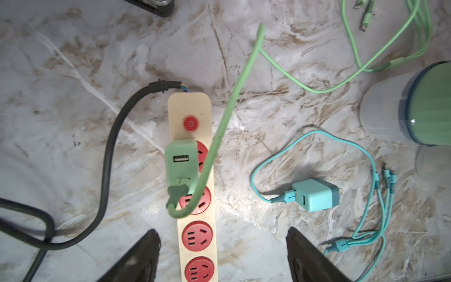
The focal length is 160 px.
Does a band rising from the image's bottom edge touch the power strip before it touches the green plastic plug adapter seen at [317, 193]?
no
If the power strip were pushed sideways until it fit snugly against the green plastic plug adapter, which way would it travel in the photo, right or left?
right
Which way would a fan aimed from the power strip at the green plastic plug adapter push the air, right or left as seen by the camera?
right
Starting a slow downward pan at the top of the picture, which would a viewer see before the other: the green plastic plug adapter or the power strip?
the power strip
